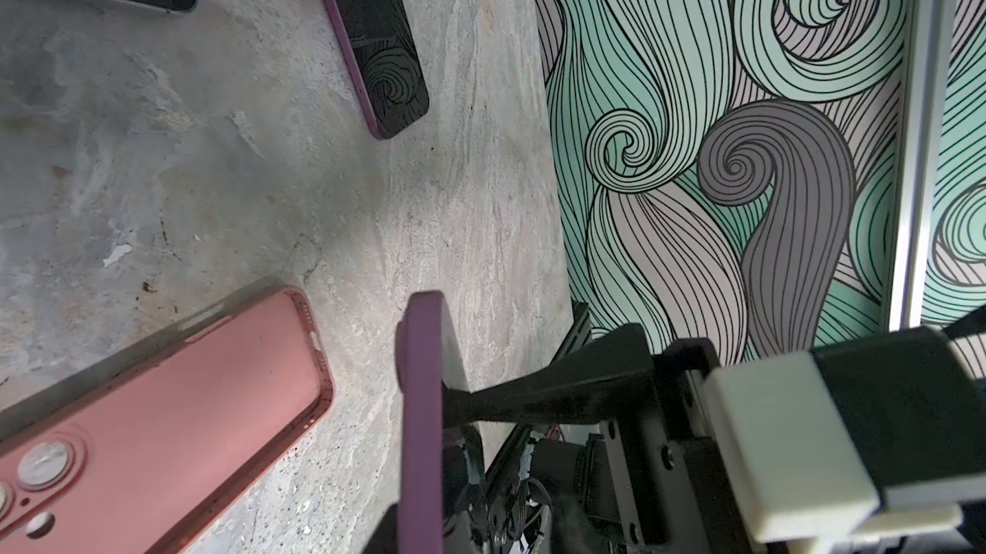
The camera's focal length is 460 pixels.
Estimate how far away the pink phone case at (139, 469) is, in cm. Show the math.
Physical size ≈ 7.4 cm
Edges: (94, 393), (184, 546)
Size in the image = √((184 − 94)² + (546 − 393)²) = 178 px
Depth = focal length × physical size / size in the image = 460 × 7.4 / 178 = 19.1 cm
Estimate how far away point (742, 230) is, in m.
0.64
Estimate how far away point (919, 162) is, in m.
0.51
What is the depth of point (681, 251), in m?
0.69
